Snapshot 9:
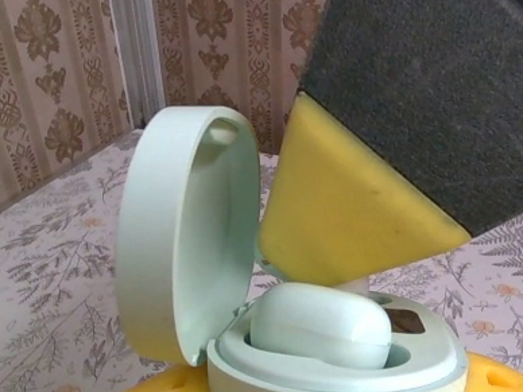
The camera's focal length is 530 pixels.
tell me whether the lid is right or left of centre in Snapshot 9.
Left.
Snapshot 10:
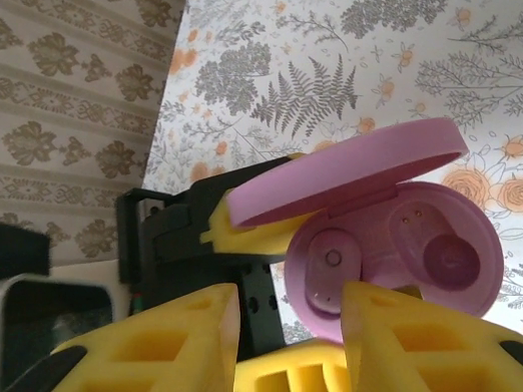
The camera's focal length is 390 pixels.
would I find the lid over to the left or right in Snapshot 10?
Right.
